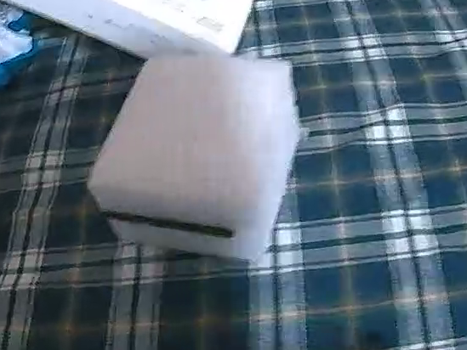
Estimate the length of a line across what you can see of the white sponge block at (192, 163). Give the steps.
Real size ≈ 5.7 cm
Edges: (175, 251), (214, 53)
Size in pixels = sqrt((214 - 175)^2 + (251 - 53)^2) = 202 px
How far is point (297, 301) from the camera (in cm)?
13.1
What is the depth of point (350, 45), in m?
0.176
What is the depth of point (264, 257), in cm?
14.0
